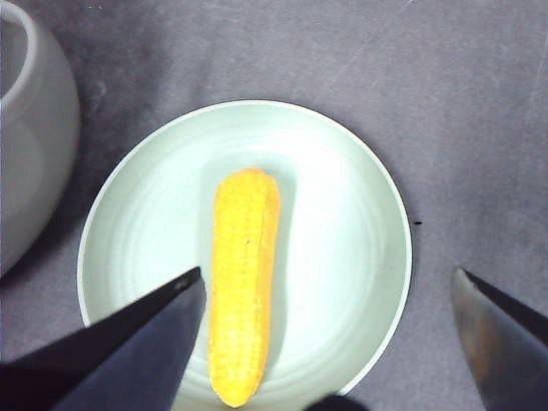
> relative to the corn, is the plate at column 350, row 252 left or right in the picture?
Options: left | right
right
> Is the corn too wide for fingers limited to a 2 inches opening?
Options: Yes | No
No
